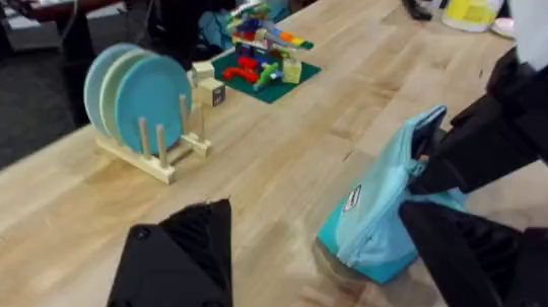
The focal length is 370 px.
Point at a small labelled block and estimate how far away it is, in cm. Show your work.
Position in the image: (211, 89)
Opposite edges: (211, 78), (211, 105)
Apparent size = 105 - 78 = 27 px
True size ≈ 4.2 cm
Depth = focal length · true size / apparent size = 370 · 4.2 / 27 = 57.6 cm
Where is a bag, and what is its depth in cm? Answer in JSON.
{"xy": [364, 237], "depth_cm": 31.8}
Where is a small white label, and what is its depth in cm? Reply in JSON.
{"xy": [353, 197], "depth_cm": 36.9}
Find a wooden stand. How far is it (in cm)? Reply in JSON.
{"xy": [155, 165], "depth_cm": 42.7}
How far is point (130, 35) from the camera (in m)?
2.657
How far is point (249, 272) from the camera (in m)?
0.347
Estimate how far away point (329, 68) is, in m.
0.678
